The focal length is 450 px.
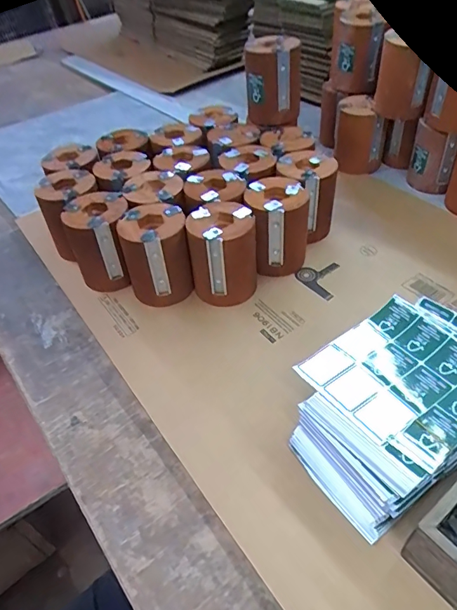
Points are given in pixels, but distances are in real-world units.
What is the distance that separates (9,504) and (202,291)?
1.349ft

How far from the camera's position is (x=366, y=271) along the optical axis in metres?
0.585

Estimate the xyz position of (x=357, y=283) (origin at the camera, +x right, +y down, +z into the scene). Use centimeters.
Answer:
(16.4, -2.7, 56.9)

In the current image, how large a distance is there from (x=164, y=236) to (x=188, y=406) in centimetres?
19.2

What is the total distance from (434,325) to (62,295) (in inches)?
18.15

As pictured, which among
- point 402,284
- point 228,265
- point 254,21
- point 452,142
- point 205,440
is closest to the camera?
point 205,440

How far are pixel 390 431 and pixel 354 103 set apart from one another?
1.933ft

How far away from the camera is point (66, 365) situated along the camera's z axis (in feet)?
1.708

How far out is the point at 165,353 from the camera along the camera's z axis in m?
0.512

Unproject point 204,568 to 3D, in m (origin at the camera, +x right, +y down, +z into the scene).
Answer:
(-0.020, 0.212, 0.362)

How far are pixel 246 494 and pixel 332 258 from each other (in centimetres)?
33.3

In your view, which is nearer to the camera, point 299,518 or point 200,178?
point 299,518

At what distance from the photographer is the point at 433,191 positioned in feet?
2.306

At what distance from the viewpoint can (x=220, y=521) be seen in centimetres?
38.8

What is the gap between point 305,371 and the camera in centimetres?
40.5

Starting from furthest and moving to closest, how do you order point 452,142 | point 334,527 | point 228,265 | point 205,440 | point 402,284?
1. point 452,142
2. point 402,284
3. point 228,265
4. point 205,440
5. point 334,527

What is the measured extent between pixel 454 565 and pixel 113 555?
0.845ft

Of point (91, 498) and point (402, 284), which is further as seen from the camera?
point (402, 284)

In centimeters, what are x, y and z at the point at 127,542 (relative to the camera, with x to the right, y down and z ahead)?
(-8.5, 20.0, 37.9)

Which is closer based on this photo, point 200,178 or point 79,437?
point 79,437

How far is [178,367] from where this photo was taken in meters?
0.491

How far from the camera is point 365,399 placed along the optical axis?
1.233 ft

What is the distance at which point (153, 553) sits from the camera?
37.2 cm
